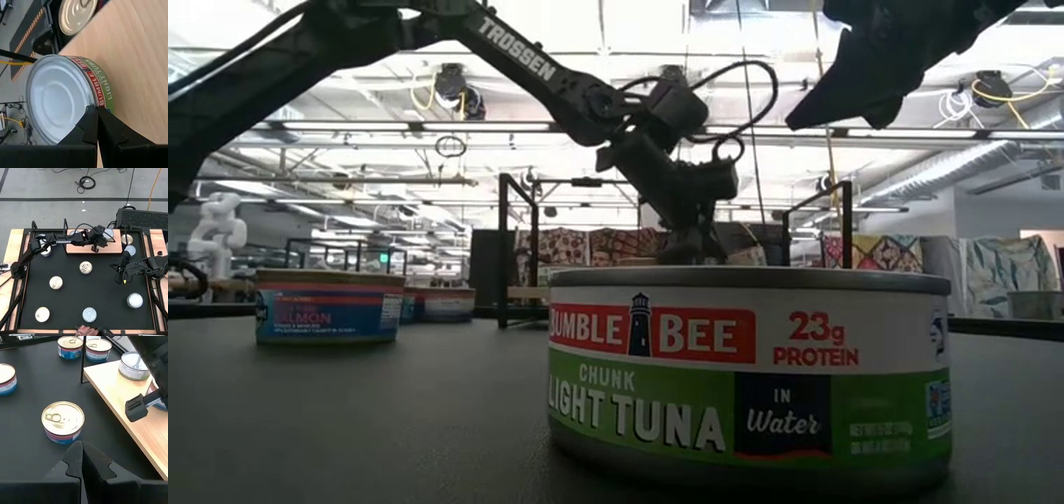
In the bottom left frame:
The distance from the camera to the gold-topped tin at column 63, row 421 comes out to 12 in.
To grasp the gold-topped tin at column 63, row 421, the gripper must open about 3 in.
